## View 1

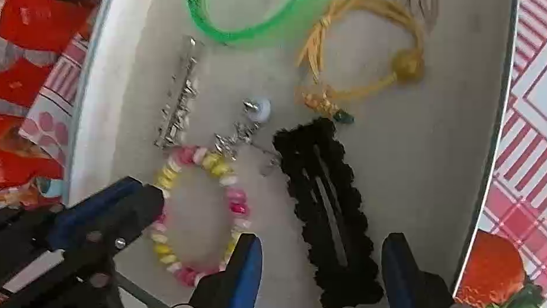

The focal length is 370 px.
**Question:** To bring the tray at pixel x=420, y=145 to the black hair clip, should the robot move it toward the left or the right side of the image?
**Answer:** left

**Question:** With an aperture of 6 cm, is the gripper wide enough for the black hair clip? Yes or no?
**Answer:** yes

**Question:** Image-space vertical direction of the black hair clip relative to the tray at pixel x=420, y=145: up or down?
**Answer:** down

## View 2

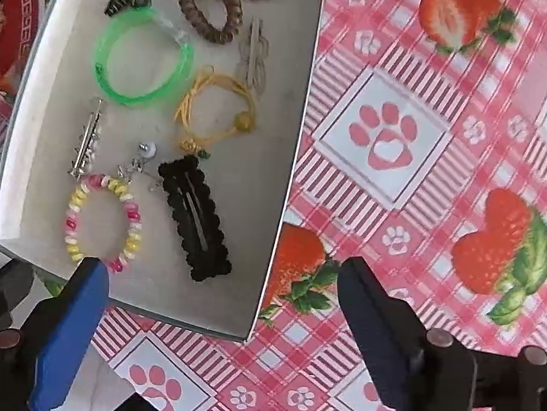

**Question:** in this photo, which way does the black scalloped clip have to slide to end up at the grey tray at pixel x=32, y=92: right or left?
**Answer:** left

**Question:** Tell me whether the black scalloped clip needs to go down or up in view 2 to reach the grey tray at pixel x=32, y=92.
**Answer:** up

